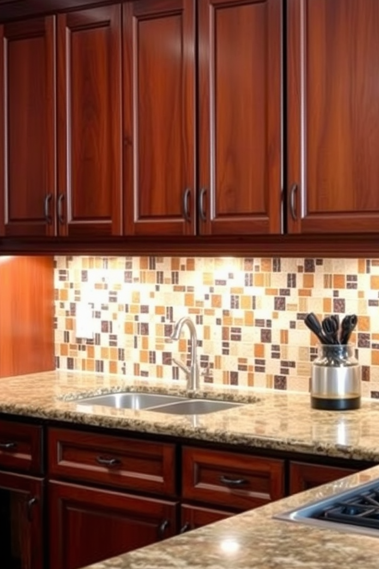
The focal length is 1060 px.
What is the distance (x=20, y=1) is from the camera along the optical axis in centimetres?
397

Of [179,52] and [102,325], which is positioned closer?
[179,52]

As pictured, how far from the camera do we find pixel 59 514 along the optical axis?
3.43 meters

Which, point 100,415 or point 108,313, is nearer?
point 100,415

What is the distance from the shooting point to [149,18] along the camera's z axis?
3.63m

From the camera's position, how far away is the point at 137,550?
1783mm

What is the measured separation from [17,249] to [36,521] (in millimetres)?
1081

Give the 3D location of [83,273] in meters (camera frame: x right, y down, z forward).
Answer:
(-0.43, -0.04, 4.24)

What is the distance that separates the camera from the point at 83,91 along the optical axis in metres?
3.83

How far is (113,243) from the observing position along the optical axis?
3.78 metres

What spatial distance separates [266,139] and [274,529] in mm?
1705

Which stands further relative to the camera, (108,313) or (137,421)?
(108,313)

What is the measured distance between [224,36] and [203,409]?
128 cm

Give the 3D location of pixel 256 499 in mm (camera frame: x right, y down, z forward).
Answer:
(186, 600, 2961)

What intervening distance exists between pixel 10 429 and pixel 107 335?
0.74 m

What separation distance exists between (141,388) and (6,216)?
860 millimetres

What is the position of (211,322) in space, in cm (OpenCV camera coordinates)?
(8, 14, 388)

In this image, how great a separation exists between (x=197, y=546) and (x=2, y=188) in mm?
2537

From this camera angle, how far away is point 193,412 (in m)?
3.74

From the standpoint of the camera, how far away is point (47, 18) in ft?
12.8

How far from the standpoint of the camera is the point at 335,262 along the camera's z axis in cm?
356
